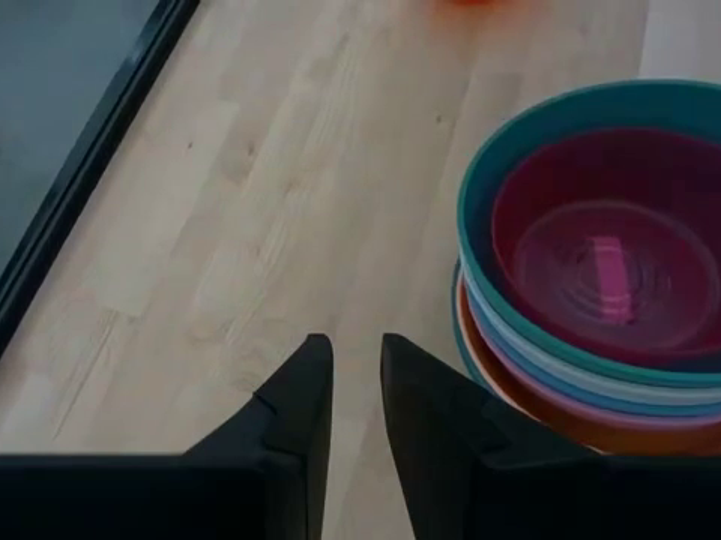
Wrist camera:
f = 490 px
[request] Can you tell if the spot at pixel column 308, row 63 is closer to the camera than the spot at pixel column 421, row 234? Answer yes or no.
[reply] No.
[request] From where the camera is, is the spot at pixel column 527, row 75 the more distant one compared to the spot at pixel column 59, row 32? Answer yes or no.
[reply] No.
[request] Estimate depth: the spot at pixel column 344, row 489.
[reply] ~32.4 centimeters.
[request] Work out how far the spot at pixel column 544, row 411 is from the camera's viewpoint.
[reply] ~22.1 centimeters.
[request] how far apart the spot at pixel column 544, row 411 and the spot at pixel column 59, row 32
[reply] ~247.5 centimeters.
